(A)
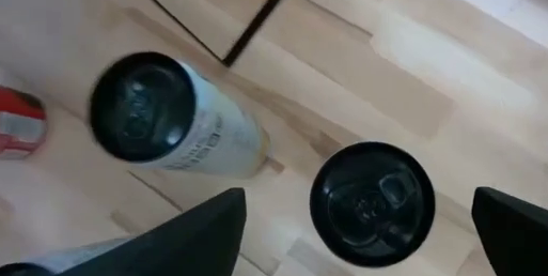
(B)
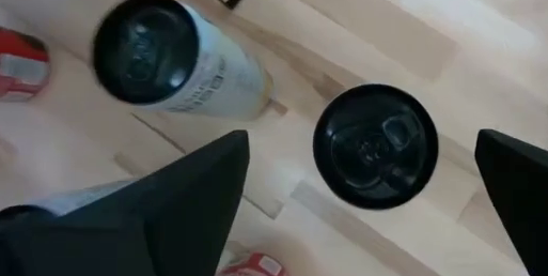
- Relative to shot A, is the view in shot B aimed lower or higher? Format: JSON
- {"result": "lower"}
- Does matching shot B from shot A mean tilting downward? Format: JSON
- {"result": "yes"}
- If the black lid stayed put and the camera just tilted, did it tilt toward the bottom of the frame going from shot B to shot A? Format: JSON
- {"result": "no"}
